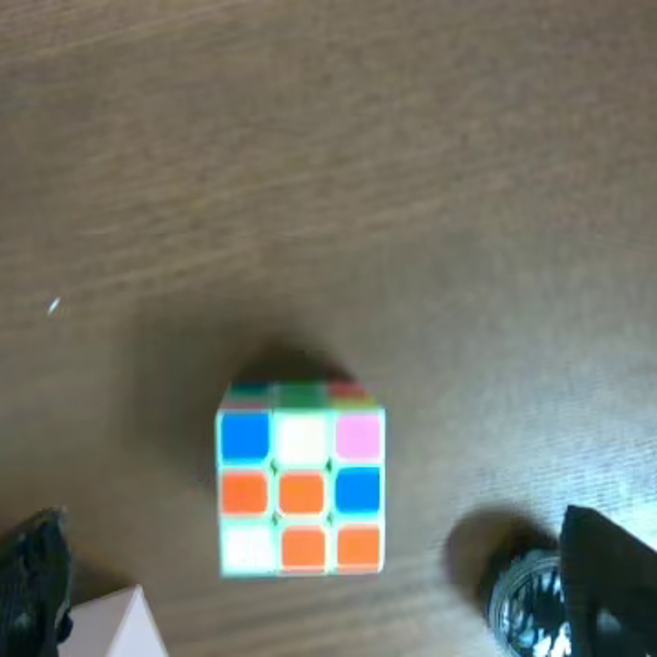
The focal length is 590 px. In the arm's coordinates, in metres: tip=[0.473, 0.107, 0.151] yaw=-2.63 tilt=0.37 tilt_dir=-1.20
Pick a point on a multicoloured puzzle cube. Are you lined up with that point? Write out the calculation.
Multicoloured puzzle cube: at (298, 429)
Going straight down, the gripper lands at: (285, 412)
Error right in the image ≈ 0.005 m
Error up in the image ≈ -0.006 m
Image right, in the arm's axes = (cos(yaw), sin(yaw)) = (cos(-2.63), sin(-2.63)) = (-0.872, -0.490)
Image up, in the arm's axes = (-sin(yaw), cos(yaw)) = (0.490, -0.872)
Move = error right × image right + error up × image up = 0.005 × (-0.872, -0.490) + (-0.006) × (0.490, -0.872) = (-0.007, 0.003) m
Goal = tip + move = (0.473, 0.107) + (-0.007, 0.003) = (0.466, 0.110) m
Length of the move = √((-0.007)² + 0.003²) = 0.008 m
Lined up (within 0.02 m)? 0.008 < 0.02, so yes
